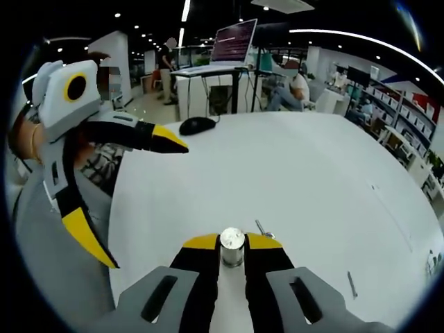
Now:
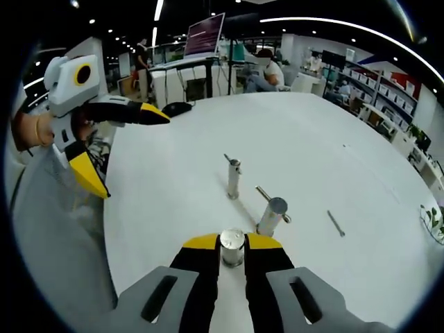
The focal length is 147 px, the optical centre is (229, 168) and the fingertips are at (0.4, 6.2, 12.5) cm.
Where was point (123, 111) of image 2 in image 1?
[131, 134]
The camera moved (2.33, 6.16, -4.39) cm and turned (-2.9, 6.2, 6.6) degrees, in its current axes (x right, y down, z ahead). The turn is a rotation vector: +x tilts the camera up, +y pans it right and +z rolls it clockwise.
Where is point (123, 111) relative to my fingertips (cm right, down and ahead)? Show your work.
Match in image 1: (131, 134)
Lens distortion: too large to triangulate
Depth ≈ 16.8 cm
Right of the camera ≈ -16.0 cm
Down from the camera ≈ -8.7 cm
From the fingertips = (right, down, depth) - fingertips = (-16.0, -8.7, 16.8) - (0.4, 6.2, 12.5) = (-16.4, -14.9, 4.3) cm
Between the fingers? no
